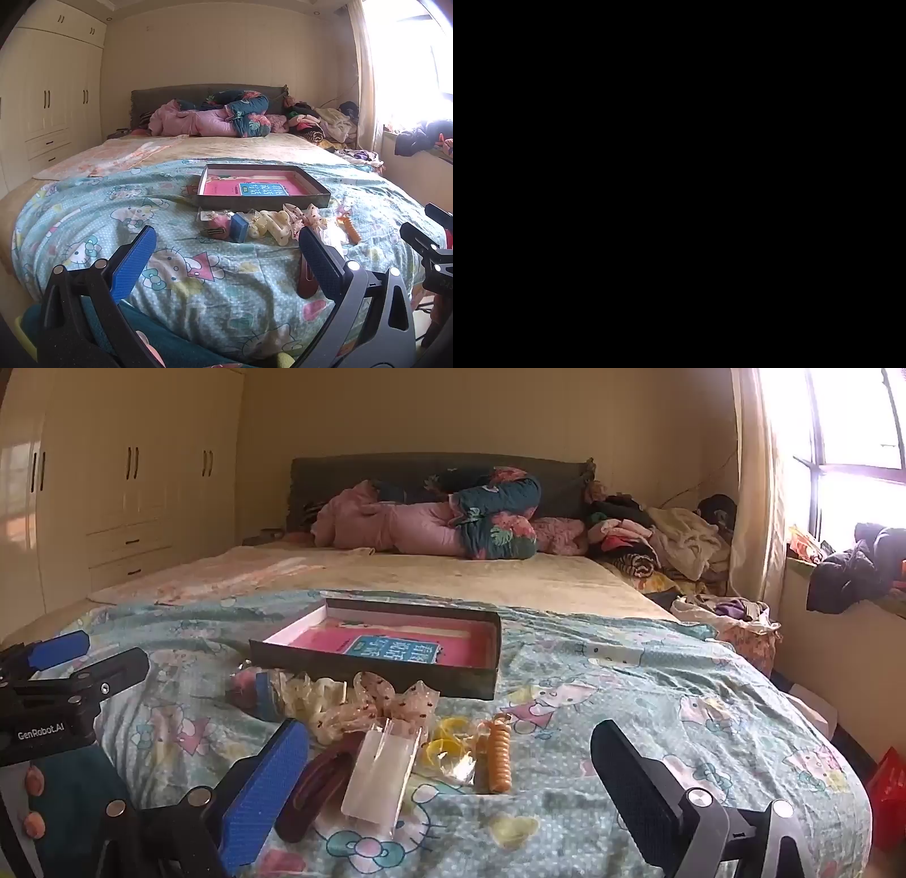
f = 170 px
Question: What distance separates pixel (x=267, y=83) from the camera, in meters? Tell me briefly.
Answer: The distance from the camera to pixel (x=267, y=83) is 2.172m.

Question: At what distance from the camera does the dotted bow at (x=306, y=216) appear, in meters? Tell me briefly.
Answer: The camera sees the dotted bow at (x=306, y=216) at a depth of 0.296m.

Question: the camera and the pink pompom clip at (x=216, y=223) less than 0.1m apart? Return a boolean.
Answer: false

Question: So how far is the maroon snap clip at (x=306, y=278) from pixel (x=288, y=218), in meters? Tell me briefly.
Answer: As the crow flies, the maroon snap clip at (x=306, y=278) to pixel (x=288, y=218) is 0.115m.

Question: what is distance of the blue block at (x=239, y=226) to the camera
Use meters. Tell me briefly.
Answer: The range from the camera to the blue block at (x=239, y=226) is 0.266m.

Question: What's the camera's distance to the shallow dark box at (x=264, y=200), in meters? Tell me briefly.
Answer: Measured from the camera, the shallow dark box at (x=264, y=200) is 0.342m away.

